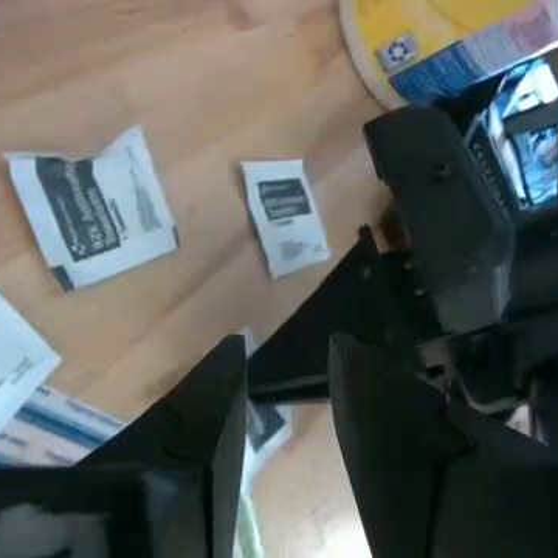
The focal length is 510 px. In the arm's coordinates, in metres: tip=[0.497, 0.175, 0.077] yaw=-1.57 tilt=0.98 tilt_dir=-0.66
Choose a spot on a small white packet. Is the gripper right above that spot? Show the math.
Small white packet: pixel (278, 191)
Going straight down, the gripper lands at: (110, 395)
Offset right in the image: about 0.080 m
Offset up in the image: about 0.107 m
Image right, in the arm's axes = (cos(yaw), sin(yaw)) = (cos(-1.57), sin(-1.57)) = (0.001, -1.000)
Image up, in the arm's axes = (-sin(yaw), cos(yaw)) = (1.000, 0.001)
Move = offset right * image right + offset up * image up = 0.080 * (0.001, -1.000) + 0.107 * (1.000, 0.001) = (0.107, -0.080) m
New position = tip + move = (0.497, 0.175) + (0.107, -0.080) = (0.604, 0.095) m
Length of the move = sqrt(0.107^2 + (-0.080)^2) = 0.134 m
Lined up (within 0.02 m)? 0.134 >= 0.02, so no
